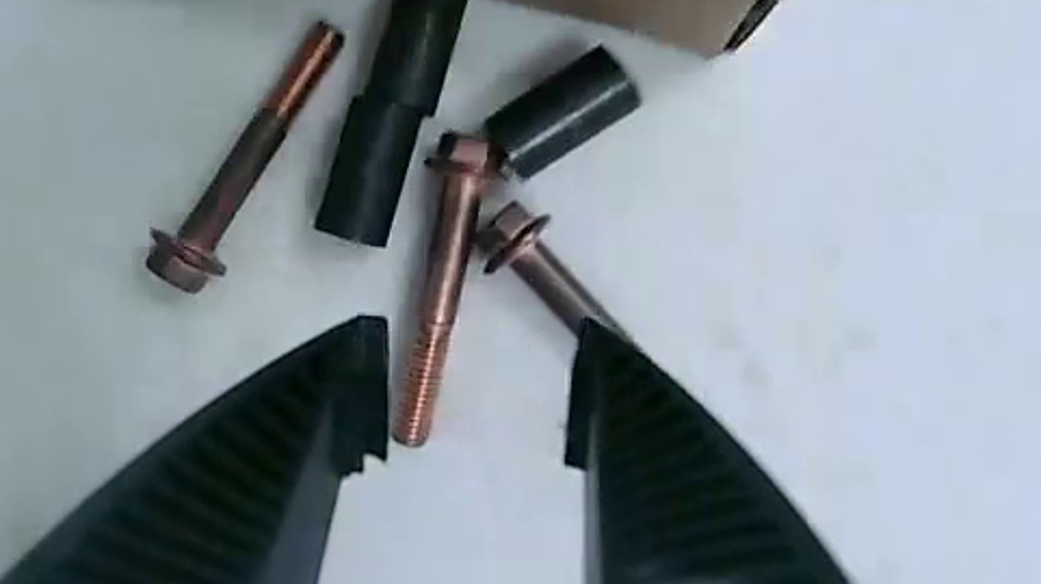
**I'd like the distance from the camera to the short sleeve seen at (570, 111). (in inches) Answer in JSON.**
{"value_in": 8.4}

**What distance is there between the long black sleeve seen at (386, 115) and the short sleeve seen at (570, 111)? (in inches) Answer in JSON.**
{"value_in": 1.6}

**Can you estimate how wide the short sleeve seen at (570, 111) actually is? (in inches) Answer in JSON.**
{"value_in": 0.6}

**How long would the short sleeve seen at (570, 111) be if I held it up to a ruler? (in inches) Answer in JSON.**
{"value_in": 1.3}

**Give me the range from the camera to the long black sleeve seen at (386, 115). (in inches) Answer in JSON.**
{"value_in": 8.6}

